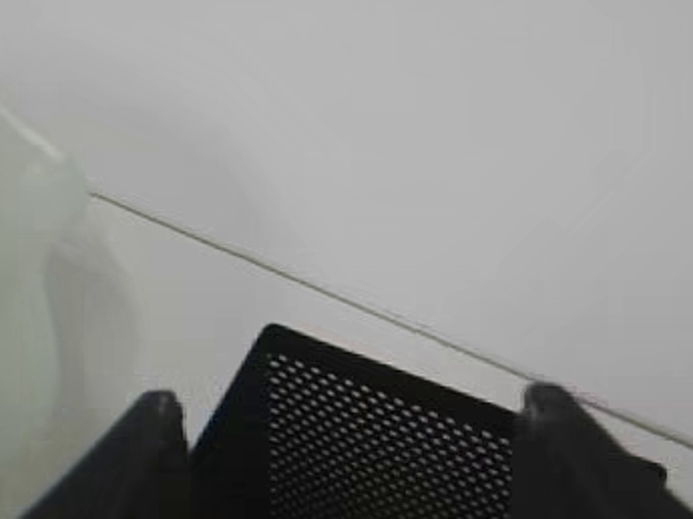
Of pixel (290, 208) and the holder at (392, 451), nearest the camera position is the holder at (392, 451).
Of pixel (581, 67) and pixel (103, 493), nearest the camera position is pixel (103, 493).
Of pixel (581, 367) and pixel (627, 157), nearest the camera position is pixel (581, 367).
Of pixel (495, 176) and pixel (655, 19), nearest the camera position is pixel (495, 176).
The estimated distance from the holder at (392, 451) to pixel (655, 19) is 29 cm.
